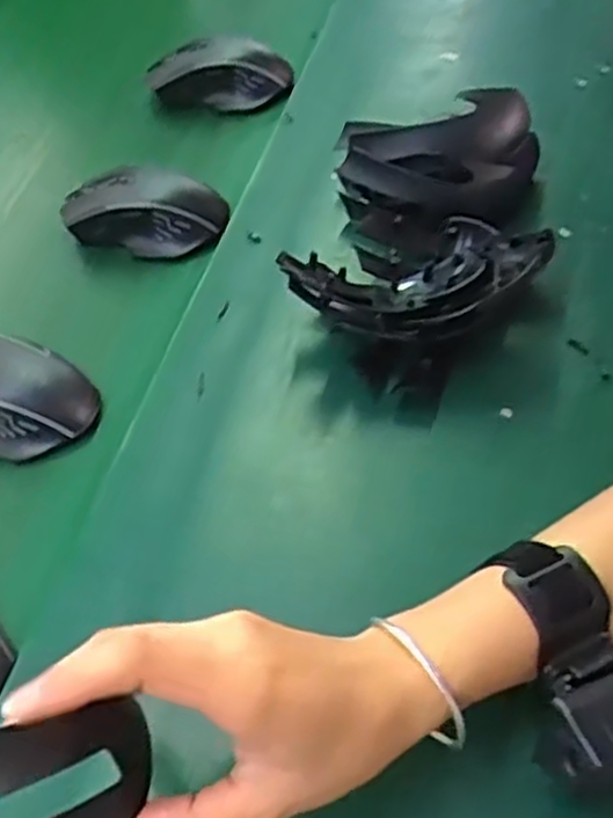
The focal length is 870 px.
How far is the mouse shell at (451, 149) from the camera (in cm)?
56.6
